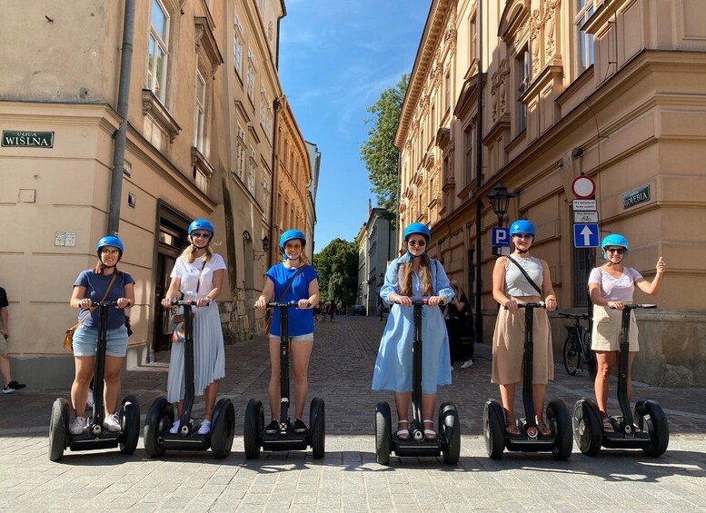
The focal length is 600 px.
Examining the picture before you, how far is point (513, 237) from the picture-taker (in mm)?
4777

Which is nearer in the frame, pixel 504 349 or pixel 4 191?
pixel 504 349

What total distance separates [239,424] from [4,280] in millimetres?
4142

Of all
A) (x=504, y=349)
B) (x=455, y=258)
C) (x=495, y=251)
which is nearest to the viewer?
(x=504, y=349)

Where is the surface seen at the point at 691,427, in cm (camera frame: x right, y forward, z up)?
(329, 581, -166)

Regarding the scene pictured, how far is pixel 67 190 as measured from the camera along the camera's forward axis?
7.92 m

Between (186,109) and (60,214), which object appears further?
(186,109)

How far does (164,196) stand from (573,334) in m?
7.87

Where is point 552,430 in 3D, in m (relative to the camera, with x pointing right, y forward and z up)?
(1.50, 4.47, -1.31)

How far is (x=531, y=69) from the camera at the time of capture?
47.4 ft

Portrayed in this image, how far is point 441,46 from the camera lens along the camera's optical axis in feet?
92.7

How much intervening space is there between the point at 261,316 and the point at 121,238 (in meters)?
13.7

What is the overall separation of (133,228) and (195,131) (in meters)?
5.17

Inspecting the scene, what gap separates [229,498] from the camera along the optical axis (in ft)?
11.7

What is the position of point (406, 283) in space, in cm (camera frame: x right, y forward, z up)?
(40, 445, -20)

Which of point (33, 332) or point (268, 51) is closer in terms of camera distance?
point (33, 332)

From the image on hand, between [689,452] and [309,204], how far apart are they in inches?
2118

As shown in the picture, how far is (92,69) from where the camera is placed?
26.7ft

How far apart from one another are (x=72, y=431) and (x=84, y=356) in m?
0.57

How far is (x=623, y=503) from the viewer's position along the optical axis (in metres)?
3.50

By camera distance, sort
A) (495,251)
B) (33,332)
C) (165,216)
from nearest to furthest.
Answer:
1. (33,332)
2. (165,216)
3. (495,251)

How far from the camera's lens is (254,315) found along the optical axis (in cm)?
2108

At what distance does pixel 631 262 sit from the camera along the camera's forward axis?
30.9 feet
